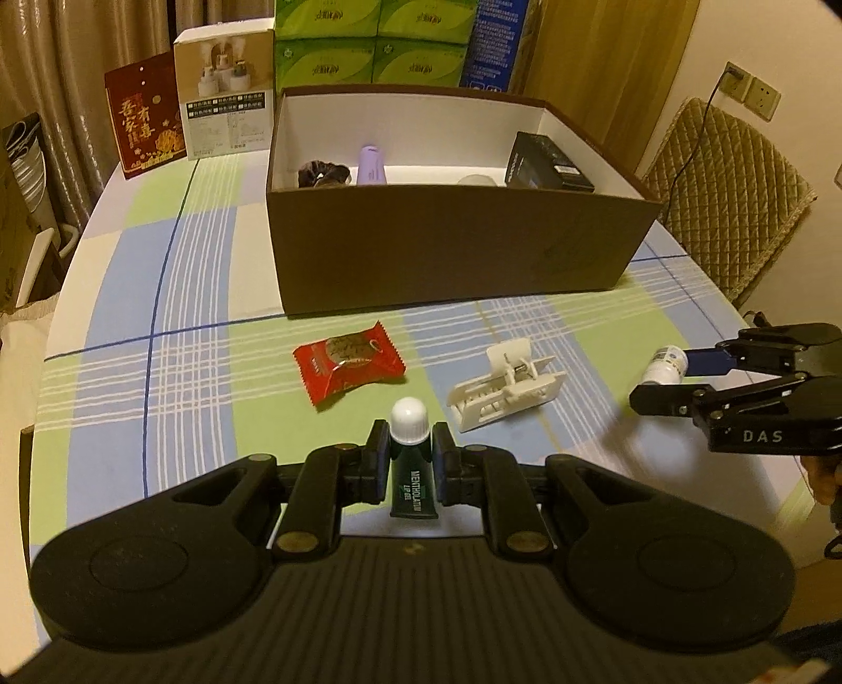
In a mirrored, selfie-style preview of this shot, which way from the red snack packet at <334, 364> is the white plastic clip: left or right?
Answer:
left
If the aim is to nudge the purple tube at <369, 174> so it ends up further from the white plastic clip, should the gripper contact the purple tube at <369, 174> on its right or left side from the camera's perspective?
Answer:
right
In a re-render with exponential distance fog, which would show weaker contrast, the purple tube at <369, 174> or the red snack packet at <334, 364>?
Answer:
the purple tube
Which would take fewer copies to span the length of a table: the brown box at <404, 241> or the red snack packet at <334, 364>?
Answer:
the brown box
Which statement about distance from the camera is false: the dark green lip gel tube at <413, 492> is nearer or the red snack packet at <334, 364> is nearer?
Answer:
the red snack packet is nearer
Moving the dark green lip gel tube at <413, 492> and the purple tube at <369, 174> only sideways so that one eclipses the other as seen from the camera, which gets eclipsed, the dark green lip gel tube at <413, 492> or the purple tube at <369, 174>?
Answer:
the purple tube
